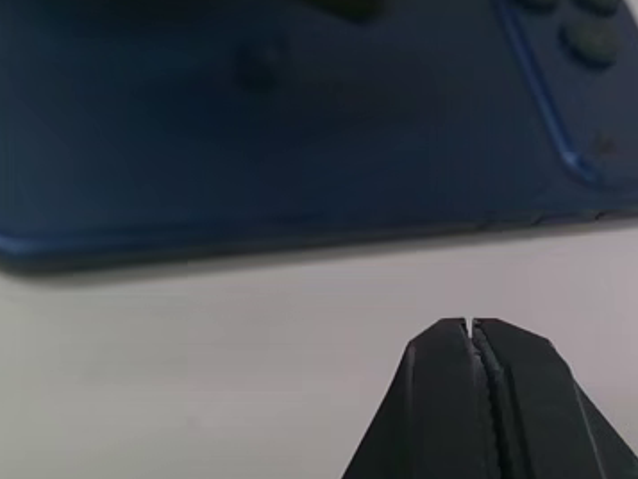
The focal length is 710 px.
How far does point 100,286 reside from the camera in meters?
0.133

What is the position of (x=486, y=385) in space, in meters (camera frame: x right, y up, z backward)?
(0.018, -0.016, -0.075)

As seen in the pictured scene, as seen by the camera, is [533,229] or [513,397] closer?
[513,397]

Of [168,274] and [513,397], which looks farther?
[168,274]

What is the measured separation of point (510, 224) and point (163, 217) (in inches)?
2.91

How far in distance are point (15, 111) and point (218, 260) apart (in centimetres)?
4.5

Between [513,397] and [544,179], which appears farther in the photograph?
[544,179]

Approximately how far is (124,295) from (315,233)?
3.7cm

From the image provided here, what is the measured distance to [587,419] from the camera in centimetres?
6.7

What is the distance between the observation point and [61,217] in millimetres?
130

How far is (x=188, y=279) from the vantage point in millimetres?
137

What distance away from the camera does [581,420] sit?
2.62 inches

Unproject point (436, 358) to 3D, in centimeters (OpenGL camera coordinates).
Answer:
(1.3, -1.3, -7.8)

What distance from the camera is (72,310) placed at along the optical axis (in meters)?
0.130

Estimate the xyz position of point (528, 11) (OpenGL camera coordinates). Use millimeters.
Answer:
(55, 60, -186)

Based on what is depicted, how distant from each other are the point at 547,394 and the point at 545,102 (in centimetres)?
11.8

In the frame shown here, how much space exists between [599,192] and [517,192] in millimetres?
22

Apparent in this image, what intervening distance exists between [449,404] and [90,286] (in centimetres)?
8.3

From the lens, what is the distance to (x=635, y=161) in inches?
6.58

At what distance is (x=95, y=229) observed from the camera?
0.130 meters

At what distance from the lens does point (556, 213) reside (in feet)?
0.518
